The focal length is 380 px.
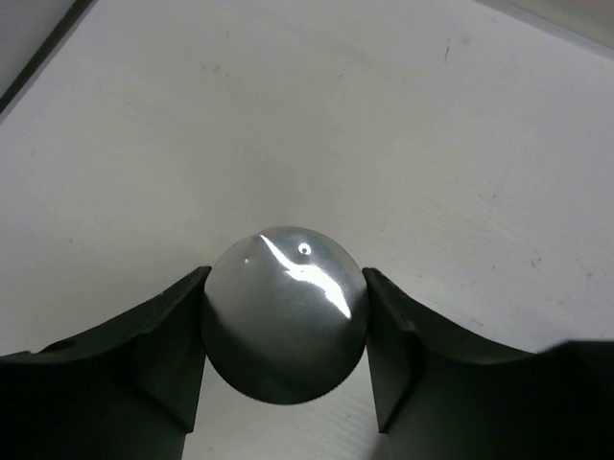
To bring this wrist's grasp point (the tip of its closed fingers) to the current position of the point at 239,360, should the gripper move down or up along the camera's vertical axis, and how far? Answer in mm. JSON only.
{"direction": "down", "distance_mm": 23}

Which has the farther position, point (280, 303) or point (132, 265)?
point (132, 265)

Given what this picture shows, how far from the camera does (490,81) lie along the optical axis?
1.044 ft

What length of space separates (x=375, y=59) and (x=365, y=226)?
14.8 centimetres

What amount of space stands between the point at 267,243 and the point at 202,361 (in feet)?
0.158

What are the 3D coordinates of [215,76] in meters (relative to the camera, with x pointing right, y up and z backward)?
(-0.070, 0.132, -0.308)

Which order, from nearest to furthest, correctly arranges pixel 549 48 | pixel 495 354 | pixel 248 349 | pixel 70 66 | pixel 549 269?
pixel 495 354
pixel 248 349
pixel 549 269
pixel 70 66
pixel 549 48

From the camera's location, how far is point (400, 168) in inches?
11.67

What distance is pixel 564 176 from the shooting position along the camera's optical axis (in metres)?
0.302

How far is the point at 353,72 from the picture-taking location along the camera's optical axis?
0.314 m

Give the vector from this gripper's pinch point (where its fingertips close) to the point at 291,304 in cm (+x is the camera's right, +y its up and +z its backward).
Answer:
(0.2, -0.5, 3.2)

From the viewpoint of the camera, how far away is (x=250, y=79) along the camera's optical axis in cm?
30.9

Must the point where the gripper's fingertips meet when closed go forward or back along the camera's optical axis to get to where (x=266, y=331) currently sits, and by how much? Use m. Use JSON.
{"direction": "back", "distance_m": 0.034}

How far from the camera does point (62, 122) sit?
0.293m

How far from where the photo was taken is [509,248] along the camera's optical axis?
286mm

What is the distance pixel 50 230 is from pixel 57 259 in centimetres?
2.3

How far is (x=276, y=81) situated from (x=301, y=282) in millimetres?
238

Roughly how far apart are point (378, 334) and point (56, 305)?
24.5 cm

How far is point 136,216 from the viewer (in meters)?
0.278

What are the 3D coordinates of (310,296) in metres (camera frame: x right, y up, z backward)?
(0.003, -0.019, -0.118)

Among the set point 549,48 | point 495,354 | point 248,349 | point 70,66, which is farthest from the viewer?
point 549,48

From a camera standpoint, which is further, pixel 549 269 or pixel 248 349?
pixel 549 269

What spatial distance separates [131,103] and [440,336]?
0.304 m

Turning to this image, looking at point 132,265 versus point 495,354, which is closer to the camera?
point 495,354

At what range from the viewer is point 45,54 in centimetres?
30.7

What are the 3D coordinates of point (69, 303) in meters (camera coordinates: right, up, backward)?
(-0.163, -0.048, -0.262)

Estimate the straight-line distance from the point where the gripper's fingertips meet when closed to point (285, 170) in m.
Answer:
0.158
